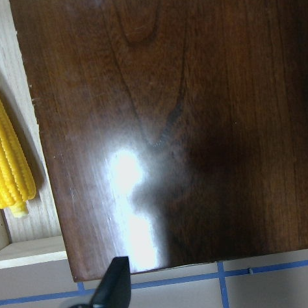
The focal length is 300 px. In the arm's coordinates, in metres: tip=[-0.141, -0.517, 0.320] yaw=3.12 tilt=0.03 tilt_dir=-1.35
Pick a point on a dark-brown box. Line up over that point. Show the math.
Dark-brown box: pixel (182, 126)
Where the gripper would land: (211, 205)
Error right in the image ~ -0.026 m
Error up in the image ~ 0.072 m
Image right, in the arm's axes = (cos(yaw), sin(yaw)) = (cos(3.12), sin(3.12)) = (-1.000, 0.022)
Image up, in the arm's axes = (-sin(yaw), cos(yaw)) = (-0.022, -1.000)
Move = error right * image right + error up * image up = -0.026 * (-1.000, 0.022) + 0.072 * (-0.022, -1.000) = (0.024, -0.073) m
Goal = tip + move = (-0.141, -0.517) + (0.024, -0.073) = (-0.117, -0.590) m
Distance to move = sqrt(0.024**2 + (-0.073)**2) = 0.077 m
Lined up already (within 0.02 m)? 0.077 >= 0.02, so no
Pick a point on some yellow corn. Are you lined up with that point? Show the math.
Yellow corn: pixel (6, 159)
Where the gripper would land: (211, 205)
Error right in the image ~ -0.283 m
Error up in the image ~ 0.031 m
Image right, in the arm's axes = (cos(yaw), sin(yaw)) = (cos(3.12), sin(3.12)) = (-1.000, 0.022)
Image up, in the arm's axes = (-sin(yaw), cos(yaw)) = (-0.022, -1.000)
Move = error right * image right + error up * image up = -0.283 * (-1.000, 0.022) + 0.031 * (-0.022, -1.000) = (0.282, -0.037) m
Goal = tip + move = (-0.141, -0.517) + (0.282, -0.037) = (0.141, -0.554) m
Distance to move = sqrt(0.282**2 + (-0.037)**2) = 0.284 m
Lined up (within 0.02 m)? 0.284 >= 0.02, so no
